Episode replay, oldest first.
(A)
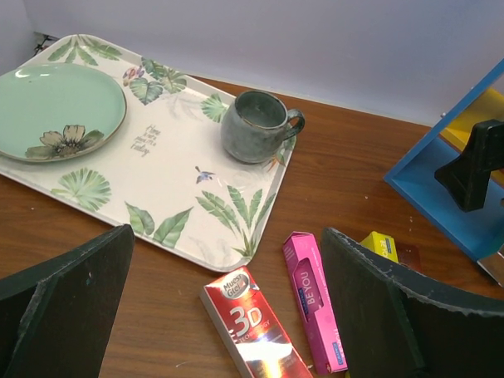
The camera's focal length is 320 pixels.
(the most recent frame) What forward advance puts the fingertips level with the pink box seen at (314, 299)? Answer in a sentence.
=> Looking down the gripper's axis, the fingertips are behind the pink box seen at (314, 299) by 7.2 cm.
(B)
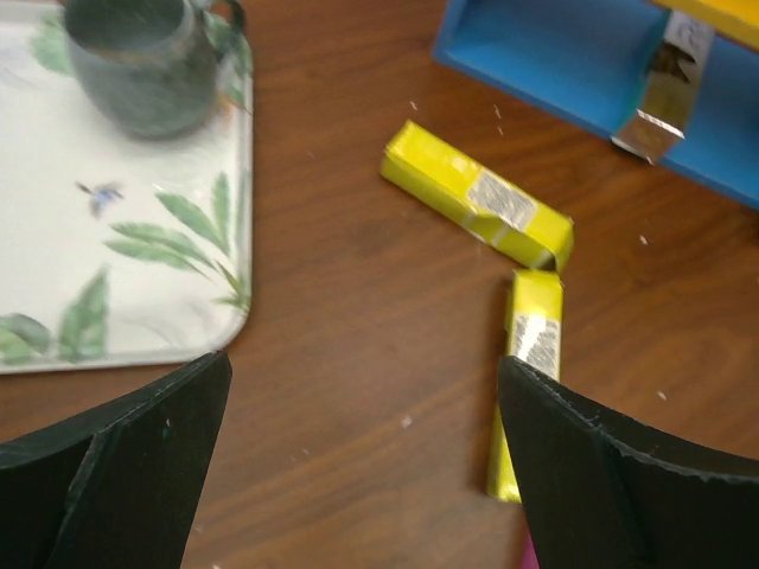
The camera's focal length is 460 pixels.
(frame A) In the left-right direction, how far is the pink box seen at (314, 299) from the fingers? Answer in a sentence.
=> The lateral move that lines the hand up with the pink box seen at (314, 299) is 9.4 cm to the right.
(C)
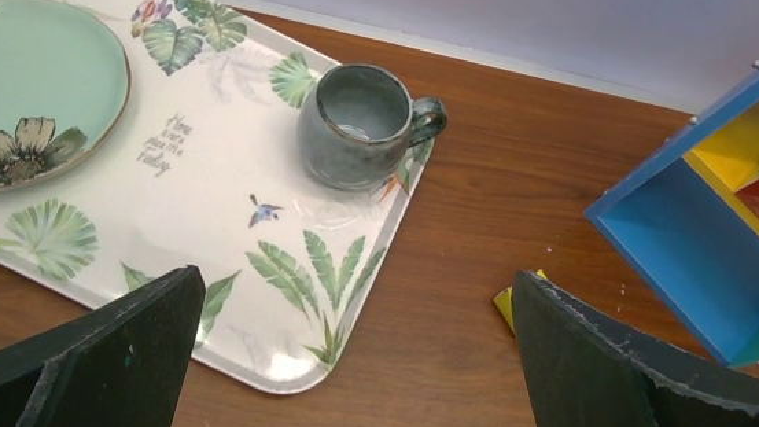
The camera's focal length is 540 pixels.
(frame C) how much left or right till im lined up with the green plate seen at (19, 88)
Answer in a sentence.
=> The arm's lateral step to align the jaws with the green plate seen at (19, 88) is 29.7 cm to the left.
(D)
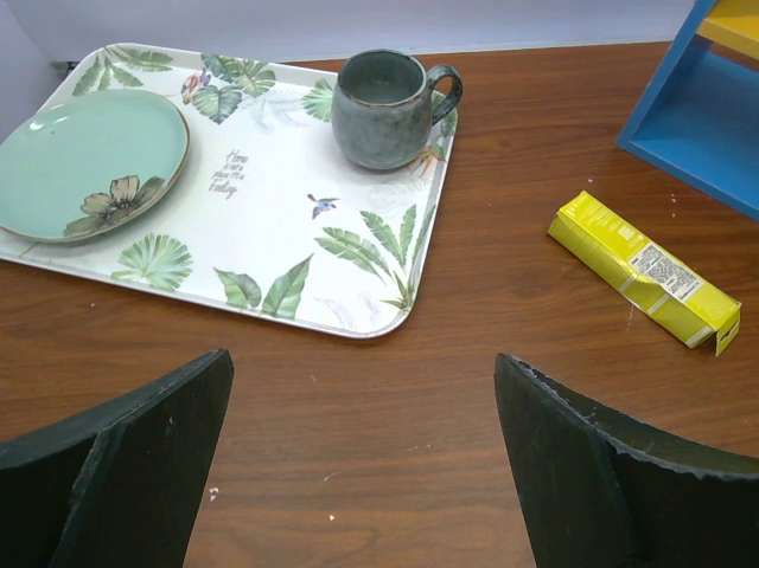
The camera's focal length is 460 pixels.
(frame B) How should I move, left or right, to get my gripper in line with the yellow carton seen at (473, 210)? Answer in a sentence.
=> To line up with the yellow carton seen at (473, 210), the gripper must shift right.
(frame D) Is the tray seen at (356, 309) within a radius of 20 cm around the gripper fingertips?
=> Nope
